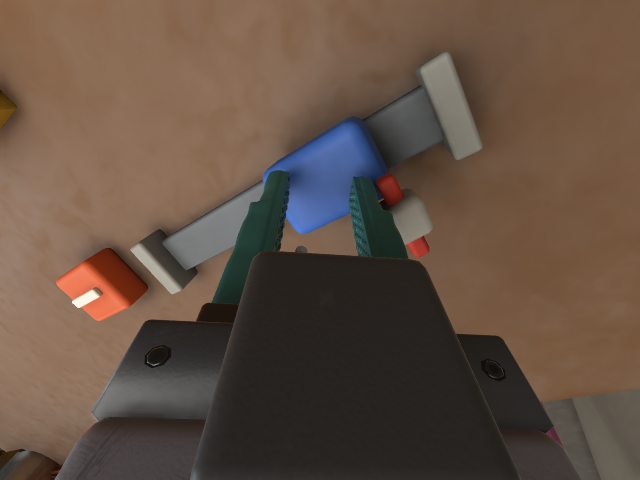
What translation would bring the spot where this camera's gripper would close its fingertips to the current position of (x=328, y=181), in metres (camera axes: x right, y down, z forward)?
(0.005, -0.004, 0.005)

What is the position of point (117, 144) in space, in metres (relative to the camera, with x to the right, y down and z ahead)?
(-0.166, -0.078, 0.238)

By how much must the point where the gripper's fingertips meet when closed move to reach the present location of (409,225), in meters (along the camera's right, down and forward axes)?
(0.047, 0.022, -0.012)

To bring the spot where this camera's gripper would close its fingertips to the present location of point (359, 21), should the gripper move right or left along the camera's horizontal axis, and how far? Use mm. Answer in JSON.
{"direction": "right", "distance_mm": 23}

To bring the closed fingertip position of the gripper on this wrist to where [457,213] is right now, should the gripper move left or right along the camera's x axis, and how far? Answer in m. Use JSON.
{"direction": "right", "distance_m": 0.101}

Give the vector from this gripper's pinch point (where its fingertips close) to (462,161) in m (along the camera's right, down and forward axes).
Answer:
(0.096, -0.023, 0.030)

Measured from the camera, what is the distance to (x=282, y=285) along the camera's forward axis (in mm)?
44

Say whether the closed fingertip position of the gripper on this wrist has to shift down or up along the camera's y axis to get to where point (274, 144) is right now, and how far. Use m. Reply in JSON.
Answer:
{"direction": "up", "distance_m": 0.040}

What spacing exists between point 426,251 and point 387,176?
0.049m

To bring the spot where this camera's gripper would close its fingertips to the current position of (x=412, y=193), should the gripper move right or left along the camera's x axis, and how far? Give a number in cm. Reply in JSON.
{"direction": "right", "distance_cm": 4.9}

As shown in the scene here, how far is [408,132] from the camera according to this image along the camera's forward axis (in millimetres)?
182

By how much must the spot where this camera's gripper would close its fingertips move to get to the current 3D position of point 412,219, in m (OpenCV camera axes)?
(0.049, 0.019, -0.014)

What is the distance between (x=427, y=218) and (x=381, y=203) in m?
0.027

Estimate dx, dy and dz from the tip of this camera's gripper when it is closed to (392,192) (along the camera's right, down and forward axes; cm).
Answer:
(3.8, 0.5, -1.3)

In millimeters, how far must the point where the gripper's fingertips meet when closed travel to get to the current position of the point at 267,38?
103

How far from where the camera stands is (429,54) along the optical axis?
0.560 feet

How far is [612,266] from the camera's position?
0.694ft

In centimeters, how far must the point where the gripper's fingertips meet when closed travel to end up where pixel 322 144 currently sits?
2.4

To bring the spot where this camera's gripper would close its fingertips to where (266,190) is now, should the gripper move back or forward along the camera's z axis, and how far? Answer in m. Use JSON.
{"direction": "back", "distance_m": 0.026}

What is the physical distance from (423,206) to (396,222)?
16 mm
